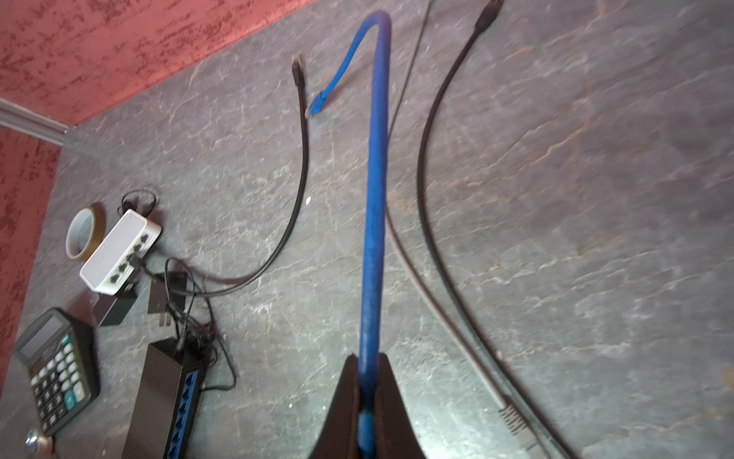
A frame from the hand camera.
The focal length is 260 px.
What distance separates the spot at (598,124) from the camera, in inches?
Approximately 8.3 inches.
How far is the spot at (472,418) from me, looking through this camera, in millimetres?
Approximately 203 millimetres.
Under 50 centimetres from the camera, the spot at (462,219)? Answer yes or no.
Yes.
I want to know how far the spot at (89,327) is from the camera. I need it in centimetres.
Approximately 40.6 centimetres.
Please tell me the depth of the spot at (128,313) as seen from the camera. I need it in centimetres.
Approximately 38.5 centimetres.
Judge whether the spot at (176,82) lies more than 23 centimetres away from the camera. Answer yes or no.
Yes.
